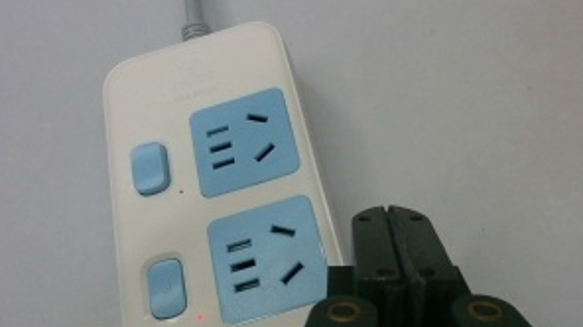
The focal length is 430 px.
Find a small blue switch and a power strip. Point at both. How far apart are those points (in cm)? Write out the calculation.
Small blue switch: pixel (150, 166), depth ~ 14.8 cm
Power strip: pixel (225, 237), depth ~ 13.7 cm
Gap across the image ~ 3.8 cm
Depth gap = 14.8 - 13.7 = 1.1 cm
Straight-line distance = sqrt(gap across the image**2 + depth gap**2) = sqrt(3.8**2 + 1.1**2) = 4.0 cm
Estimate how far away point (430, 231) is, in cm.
9.5
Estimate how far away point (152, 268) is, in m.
0.14
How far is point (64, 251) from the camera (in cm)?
17.4
